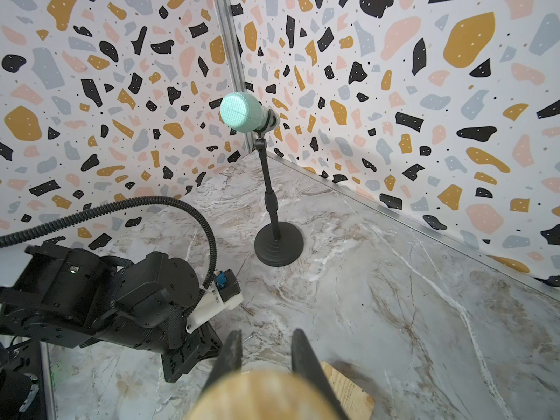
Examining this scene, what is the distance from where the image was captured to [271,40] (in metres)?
0.607

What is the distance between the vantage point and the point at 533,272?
1.532 ft

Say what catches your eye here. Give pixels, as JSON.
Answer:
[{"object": "ribbed black cable", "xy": [153, 198]}]

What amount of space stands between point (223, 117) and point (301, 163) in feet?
1.721

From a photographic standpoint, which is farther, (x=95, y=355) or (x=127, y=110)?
(x=127, y=110)

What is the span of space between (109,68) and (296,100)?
469 millimetres

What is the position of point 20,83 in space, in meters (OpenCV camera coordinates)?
(-0.531, -0.241, 0.448)

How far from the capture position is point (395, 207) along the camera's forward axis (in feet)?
2.002

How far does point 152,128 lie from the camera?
0.654 m

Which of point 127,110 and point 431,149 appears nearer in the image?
point 431,149

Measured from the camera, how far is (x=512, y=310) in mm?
415

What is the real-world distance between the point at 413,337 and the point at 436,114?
36.5 centimetres

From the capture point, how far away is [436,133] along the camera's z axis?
462mm

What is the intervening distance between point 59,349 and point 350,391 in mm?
543

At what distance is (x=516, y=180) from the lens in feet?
1.358

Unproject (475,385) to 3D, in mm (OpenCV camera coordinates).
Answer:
(275, 232, 353)

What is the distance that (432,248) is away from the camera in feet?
1.673

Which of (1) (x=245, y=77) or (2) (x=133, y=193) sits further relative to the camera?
(1) (x=245, y=77)
